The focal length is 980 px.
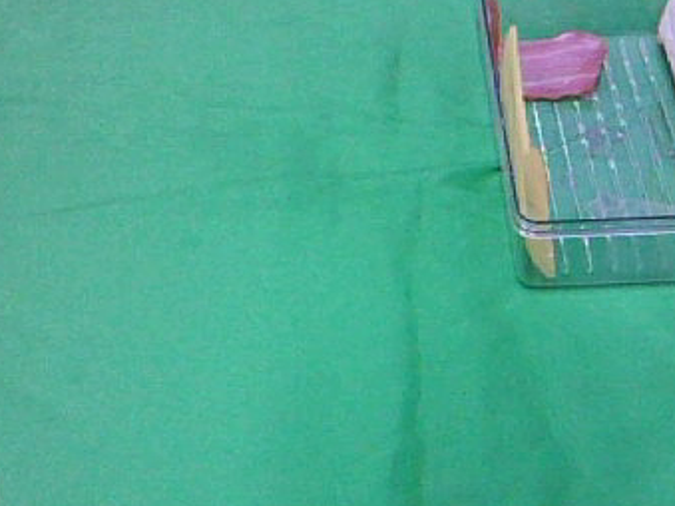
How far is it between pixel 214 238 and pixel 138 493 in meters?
0.128

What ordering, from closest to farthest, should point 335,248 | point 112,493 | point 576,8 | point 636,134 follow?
1. point 112,493
2. point 335,248
3. point 636,134
4. point 576,8

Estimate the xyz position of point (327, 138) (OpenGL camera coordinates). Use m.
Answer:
(-0.005, 0.059, -0.503)

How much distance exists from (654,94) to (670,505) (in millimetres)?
230

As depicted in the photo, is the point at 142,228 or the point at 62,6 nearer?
the point at 142,228

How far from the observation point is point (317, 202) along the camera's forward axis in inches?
18.75

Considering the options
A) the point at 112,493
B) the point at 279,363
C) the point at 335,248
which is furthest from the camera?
the point at 335,248

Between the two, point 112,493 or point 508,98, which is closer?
point 112,493

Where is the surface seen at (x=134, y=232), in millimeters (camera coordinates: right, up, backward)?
(-96, 10, -472)

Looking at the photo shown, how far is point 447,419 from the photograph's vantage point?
398 mm

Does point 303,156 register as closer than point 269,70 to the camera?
Yes

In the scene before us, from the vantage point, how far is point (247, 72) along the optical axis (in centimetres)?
53.8

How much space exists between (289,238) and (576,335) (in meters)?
0.139

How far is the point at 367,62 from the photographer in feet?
1.767

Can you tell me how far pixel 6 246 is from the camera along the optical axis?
0.471m

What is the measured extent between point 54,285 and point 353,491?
0.171m

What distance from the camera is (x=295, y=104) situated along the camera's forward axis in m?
0.520

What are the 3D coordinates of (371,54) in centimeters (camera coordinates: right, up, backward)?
(1.9, 11.0, -54.2)

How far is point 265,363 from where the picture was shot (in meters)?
0.421

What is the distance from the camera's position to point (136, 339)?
1.419 ft

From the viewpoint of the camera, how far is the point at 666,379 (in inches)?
15.88

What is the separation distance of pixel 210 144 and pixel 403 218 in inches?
4.38
